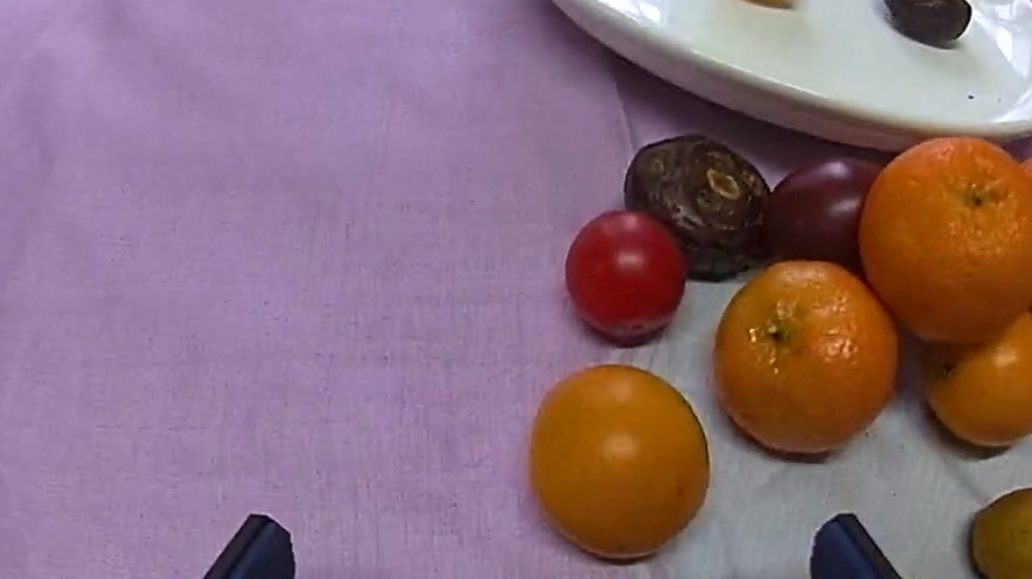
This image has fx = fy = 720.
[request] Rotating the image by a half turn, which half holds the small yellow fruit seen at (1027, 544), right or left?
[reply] left
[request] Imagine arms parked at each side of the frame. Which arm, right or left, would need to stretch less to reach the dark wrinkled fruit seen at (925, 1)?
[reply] right
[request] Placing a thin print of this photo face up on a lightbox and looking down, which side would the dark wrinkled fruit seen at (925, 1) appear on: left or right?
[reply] right
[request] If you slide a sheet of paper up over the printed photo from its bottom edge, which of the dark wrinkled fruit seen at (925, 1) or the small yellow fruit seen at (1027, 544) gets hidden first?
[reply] the small yellow fruit
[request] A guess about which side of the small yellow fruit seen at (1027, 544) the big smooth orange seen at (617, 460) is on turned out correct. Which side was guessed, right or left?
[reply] left
